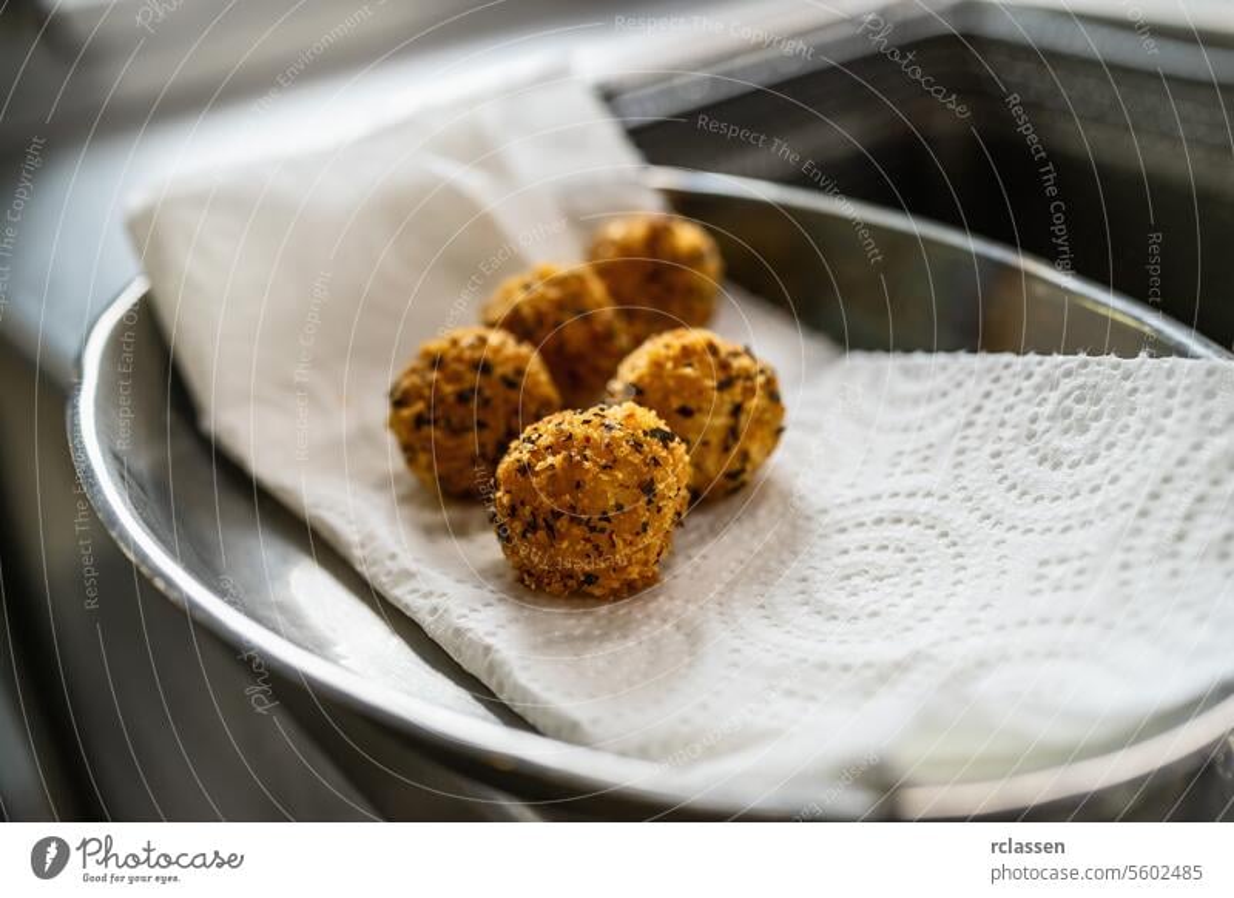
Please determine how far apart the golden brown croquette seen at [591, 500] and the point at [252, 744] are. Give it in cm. 8.3
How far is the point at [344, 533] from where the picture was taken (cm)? 39.9
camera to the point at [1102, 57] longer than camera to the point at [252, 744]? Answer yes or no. yes
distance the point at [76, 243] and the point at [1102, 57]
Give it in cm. 26.0
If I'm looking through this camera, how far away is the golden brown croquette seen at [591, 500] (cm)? 35.8
